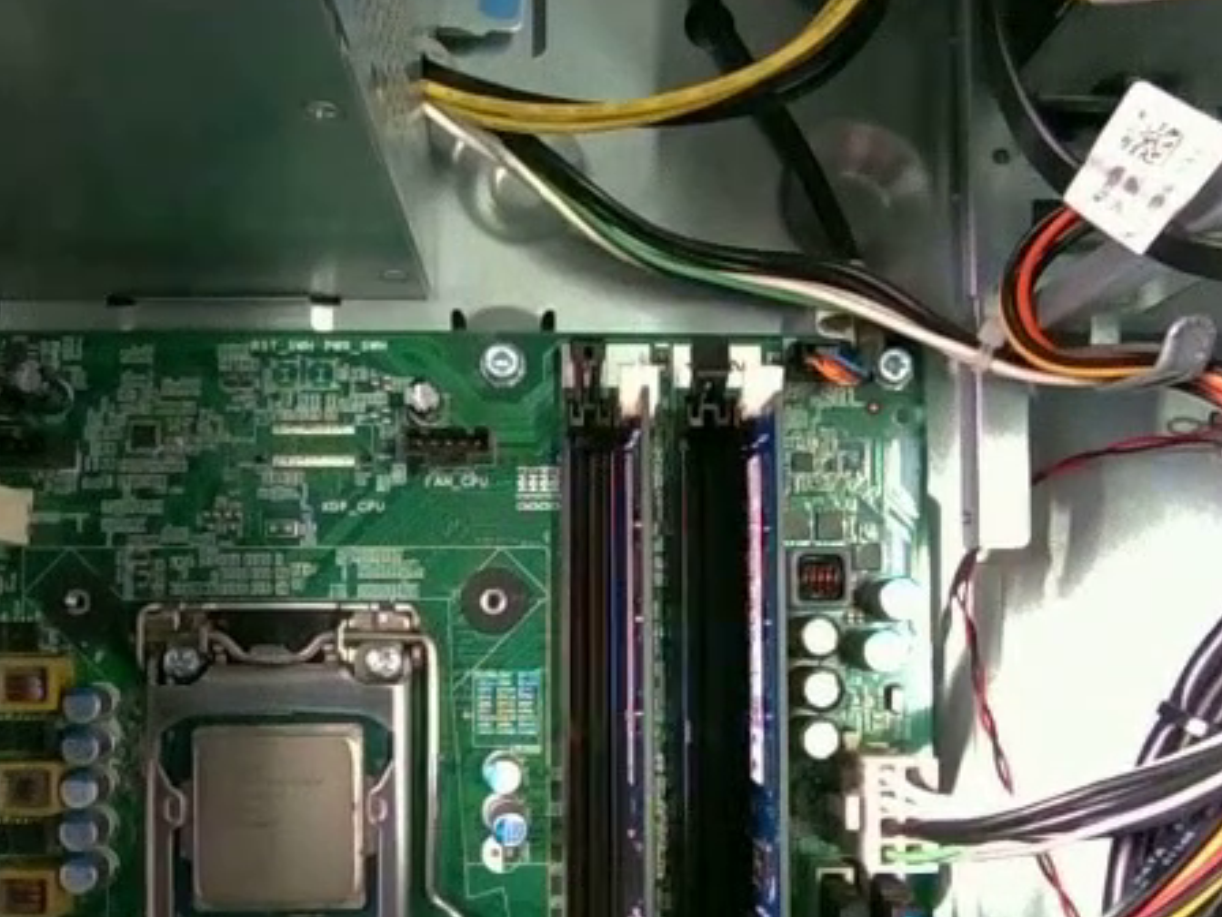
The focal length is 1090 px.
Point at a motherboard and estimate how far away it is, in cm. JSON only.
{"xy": [260, 470], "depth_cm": 19.7}
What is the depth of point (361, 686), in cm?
19.2
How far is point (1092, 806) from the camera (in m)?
0.152
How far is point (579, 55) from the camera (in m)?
0.212
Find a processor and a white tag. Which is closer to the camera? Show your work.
Processor: at (271, 809), depth ≈ 18.9 cm
White tag: at (1149, 167), depth ≈ 12.9 cm
Comparison: 12.9 < 18.9
Closer to the camera: white tag
